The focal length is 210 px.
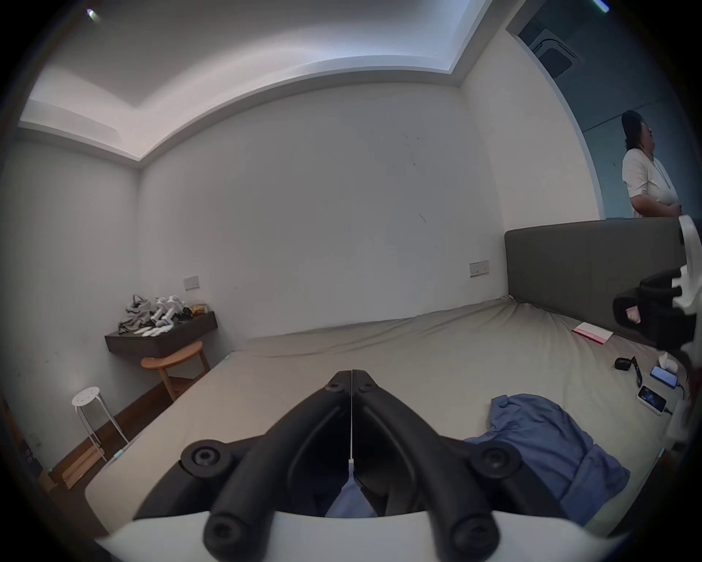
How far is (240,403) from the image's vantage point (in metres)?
0.639

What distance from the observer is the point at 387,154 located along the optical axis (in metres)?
1.243

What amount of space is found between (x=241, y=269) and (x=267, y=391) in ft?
3.042

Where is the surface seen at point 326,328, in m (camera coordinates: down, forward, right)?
(0.316, 1.383, -0.171)

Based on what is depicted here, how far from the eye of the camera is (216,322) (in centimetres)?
138.2

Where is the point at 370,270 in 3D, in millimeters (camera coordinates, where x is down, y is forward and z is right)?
(-76, 1337, 124)

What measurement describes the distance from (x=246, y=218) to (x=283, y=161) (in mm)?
481

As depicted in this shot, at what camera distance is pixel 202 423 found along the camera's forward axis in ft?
1.631

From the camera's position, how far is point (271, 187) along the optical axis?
127.7 centimetres

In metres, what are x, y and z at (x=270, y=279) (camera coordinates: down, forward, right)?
(-0.015, 1.351, -0.556)

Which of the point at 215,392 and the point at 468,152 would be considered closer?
the point at 215,392

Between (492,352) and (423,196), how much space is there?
1042 mm

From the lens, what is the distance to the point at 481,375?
597 mm

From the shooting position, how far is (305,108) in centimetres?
119.6

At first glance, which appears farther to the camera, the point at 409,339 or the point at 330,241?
the point at 330,241

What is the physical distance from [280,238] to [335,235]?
0.373 m

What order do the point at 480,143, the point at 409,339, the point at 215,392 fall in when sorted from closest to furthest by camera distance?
the point at 215,392 → the point at 409,339 → the point at 480,143

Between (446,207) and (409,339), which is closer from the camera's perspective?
(409,339)

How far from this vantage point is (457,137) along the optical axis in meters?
1.206

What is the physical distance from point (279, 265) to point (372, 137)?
3.626ft

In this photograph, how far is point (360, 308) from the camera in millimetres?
1368

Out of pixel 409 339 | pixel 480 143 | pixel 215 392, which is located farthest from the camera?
pixel 480 143

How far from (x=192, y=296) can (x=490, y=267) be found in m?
2.339
